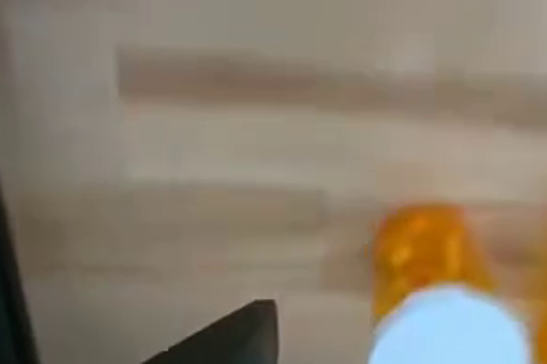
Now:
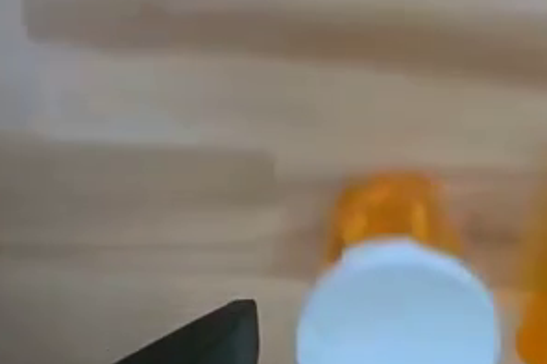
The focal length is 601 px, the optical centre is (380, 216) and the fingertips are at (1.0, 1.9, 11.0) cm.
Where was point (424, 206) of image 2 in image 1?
[456, 238]
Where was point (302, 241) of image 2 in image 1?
[350, 261]
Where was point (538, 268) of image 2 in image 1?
out of view
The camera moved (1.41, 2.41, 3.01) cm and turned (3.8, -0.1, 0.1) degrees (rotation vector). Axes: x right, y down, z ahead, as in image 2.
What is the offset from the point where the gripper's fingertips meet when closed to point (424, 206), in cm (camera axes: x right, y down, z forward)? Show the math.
Match in image 1: (456, 238)
Lens distortion: small
Without the rotation = (456, 238) rotated by (-3.8, 0.1, -0.1) degrees = (457, 278)
Disparity in y = 278 - 206 = 72 px
Pixels from centre = 278 - 216 = 62 px
Depth = (focal length · move down - pixels from centre · move ahead) / disparity = (601 · 2.41 - 62 · 3.01) / 72 = (1448.41 - 186.62) / 72 = 1261.79 / 72 = 17.5 cm
Right of the camera = (x - centre x) · depth / focal length = (424 - 380) · 17.5 / 601 = 1.3 cm
Down from the camera = (y - centre y) · depth / focal length = (206 - 216) · 17.5 / 601 = -0.3 cm
From the fingertips = (right, down, depth) - fingertips = (1.3, -0.3, 17.5) - (1.0, 1.9, 11.0) = (0.3, -2.2, 6.5) cm
Between the fingers? no
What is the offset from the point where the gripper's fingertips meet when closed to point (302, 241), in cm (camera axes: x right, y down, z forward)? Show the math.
Match in image 1: (350, 261)
Lens distortion: small
Without the rotation = (350, 261) rotated by (-3.8, 0.1, -0.1) degrees = (351, 301)
Disparity in y = 301 - 241 = 60 px
Pixels from centre = 301 - 216 = 85 px
Depth = (focal length · move down - pixels from centre · move ahead) / disparity = (601 · 2.41 - 85 · 3.01) / 60 = (1448.41 - 255.85) / 60 = 1192.56 / 60 = 19.9 cm
Right of the camera = (x - centre x) · depth / focal length = (302 - 380) · 19.9 / 601 = -2.6 cm
Down from the camera = (y - centre y) · depth / focal length = (241 - 216) · 19.9 / 601 = 0.8 cm
From the fingertips = (right, down, depth) - fingertips = (-2.6, 0.8, 19.9) - (1.0, 1.9, 11.0) = (-3.6, -1.1, 8.9) cm
Between the fingers? no
